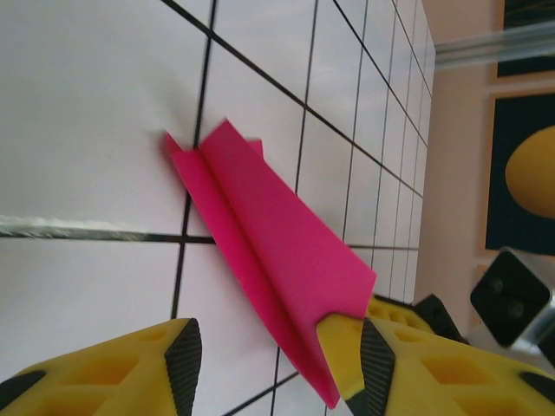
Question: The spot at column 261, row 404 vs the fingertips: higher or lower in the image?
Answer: The spot at column 261, row 404 is lower in the image.

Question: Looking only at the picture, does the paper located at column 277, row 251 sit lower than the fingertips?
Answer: No.

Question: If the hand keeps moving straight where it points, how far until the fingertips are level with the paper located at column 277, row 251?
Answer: Looks like 0.074 m.

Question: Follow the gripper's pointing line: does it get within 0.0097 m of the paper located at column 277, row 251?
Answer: No.

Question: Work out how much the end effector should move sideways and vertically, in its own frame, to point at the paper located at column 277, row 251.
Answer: The gripper should go 0.001 m left and 0.022 m down.

